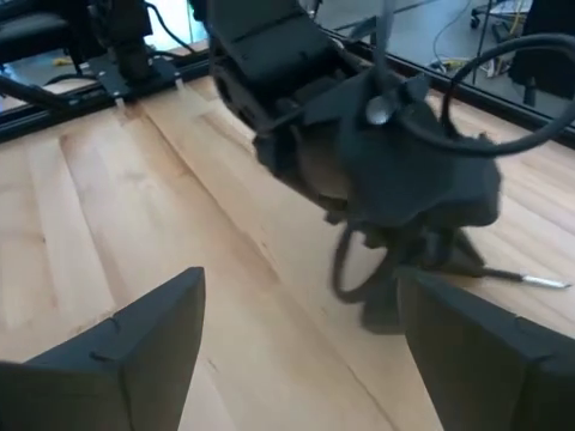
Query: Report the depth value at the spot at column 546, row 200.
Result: Its depth is about 41.7cm.
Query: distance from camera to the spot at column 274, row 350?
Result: Maybe 31.0cm.
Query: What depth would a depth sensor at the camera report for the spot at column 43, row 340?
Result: About 32.5cm.
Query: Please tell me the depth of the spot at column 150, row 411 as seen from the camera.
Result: It's 6.7cm away.
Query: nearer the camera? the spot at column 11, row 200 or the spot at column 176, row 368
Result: The spot at column 176, row 368 is closest.
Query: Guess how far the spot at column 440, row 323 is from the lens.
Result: Approximately 8.7cm.
